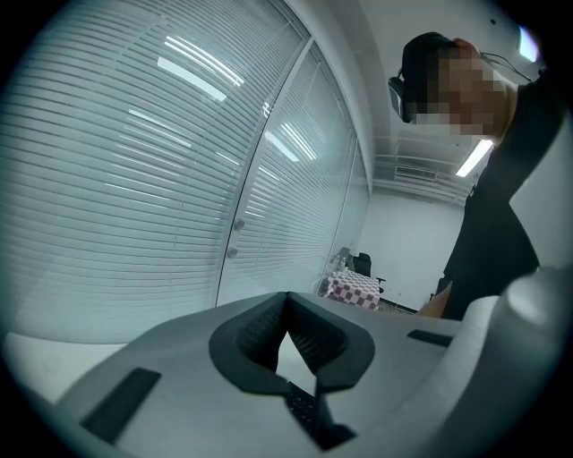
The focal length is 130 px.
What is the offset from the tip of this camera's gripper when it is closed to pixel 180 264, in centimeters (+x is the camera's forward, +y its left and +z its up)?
(22.5, 32.5, -5.4)

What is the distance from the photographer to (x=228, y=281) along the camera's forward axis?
486mm

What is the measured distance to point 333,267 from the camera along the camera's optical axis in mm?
1785

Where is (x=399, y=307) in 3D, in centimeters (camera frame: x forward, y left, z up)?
(281.2, -316.5, -222.5)

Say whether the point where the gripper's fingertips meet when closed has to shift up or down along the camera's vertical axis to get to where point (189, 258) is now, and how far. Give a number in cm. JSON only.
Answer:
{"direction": "down", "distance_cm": 4.1}

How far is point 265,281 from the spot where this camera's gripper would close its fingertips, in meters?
0.618

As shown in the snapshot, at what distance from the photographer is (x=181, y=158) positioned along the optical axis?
281mm

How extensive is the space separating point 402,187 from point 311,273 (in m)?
3.406

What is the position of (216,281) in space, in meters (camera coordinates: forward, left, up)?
(0.447, 0.261, -0.197)

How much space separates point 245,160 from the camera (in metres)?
0.436

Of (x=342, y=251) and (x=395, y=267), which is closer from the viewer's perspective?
(x=342, y=251)

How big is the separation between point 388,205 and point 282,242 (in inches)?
152.90

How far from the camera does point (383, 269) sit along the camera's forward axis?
318.1cm

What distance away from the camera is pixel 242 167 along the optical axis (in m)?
0.432

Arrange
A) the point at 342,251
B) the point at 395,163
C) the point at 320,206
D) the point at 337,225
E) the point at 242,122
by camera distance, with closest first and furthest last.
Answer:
the point at 242,122 → the point at 320,206 → the point at 337,225 → the point at 342,251 → the point at 395,163

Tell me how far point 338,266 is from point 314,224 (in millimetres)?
1377

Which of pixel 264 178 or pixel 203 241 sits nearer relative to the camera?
pixel 203 241

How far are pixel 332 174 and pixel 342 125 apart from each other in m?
0.551

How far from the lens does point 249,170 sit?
452 mm

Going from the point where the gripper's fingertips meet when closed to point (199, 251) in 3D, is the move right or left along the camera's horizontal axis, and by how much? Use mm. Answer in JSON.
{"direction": "left", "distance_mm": 285}

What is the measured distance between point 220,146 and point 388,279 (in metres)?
4.388

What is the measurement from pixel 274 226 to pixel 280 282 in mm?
379

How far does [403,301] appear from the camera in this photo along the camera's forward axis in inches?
110.68

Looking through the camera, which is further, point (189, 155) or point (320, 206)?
point (320, 206)

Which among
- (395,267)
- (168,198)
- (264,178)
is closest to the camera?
(168,198)

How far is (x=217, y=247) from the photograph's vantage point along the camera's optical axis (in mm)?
428

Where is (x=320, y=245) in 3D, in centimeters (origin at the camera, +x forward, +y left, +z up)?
(119.4, -30.8, -15.7)
